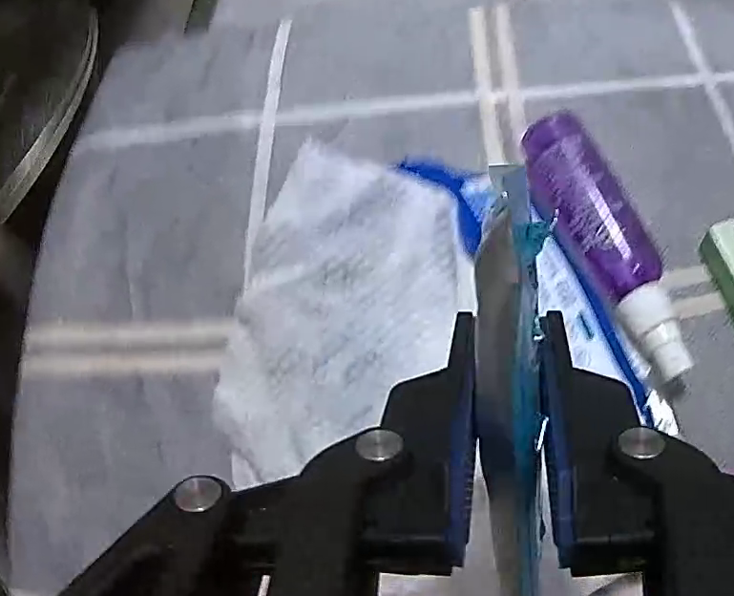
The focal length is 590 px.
Q: Which object, the purple spray bottle at pixel x=594, y=223 or the point at x=673, y=117, has more distance to the camera? Answer in JSON.
A: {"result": "point at x=673, y=117"}
Q: If I drew a straight line from the point at x=449, y=186 to the white paper towel at pixel x=340, y=291, how long would it be in centimetres? Answer in JSON.
A: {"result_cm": 5.4}
Q: Looking at this photo, what's the depth of the white paper towel at pixel x=340, y=291 in centimetres? Answer in JSON.
A: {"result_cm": 19.8}
